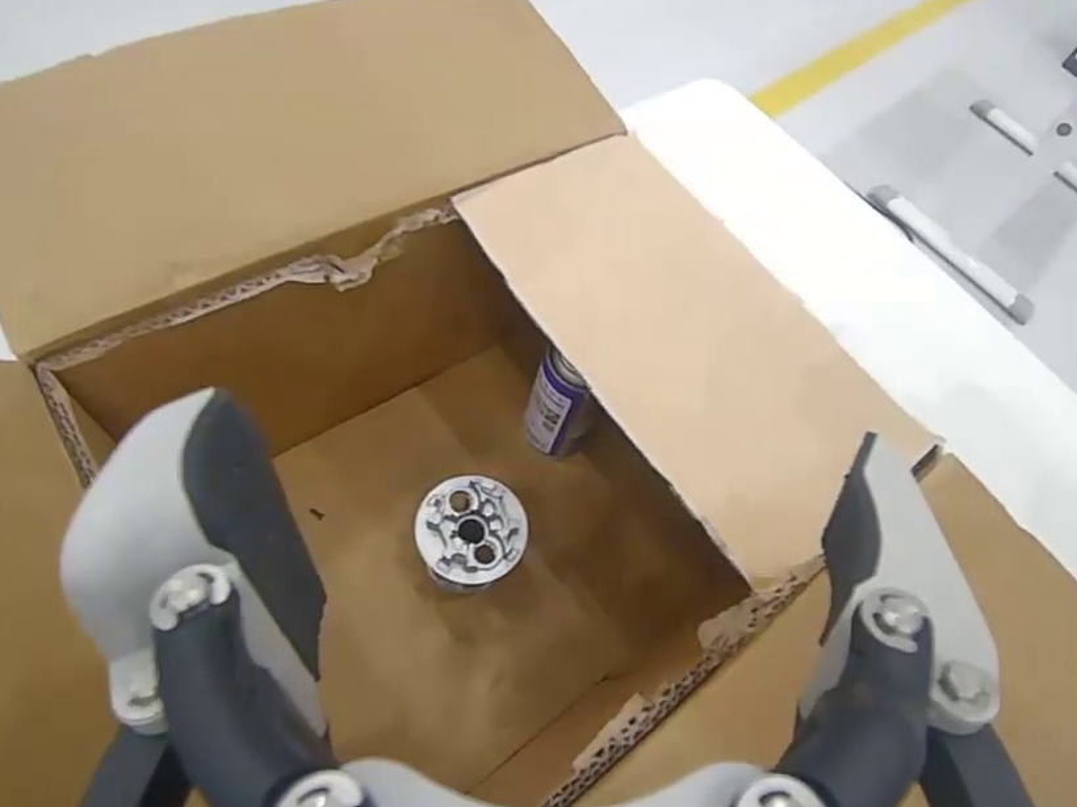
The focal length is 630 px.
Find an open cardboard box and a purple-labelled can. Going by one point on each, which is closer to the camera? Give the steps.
Open cardboard box: pixel (273, 146), depth ≈ 27.9 cm
Purple-labelled can: pixel (561, 398), depth ≈ 34.7 cm
Compare the depths: 27.9 < 34.7
Closer to the camera: open cardboard box
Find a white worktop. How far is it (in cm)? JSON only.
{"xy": [942, 330], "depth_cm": 55.1}
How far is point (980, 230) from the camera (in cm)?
166.6
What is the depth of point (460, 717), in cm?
32.6
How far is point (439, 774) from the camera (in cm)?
31.1
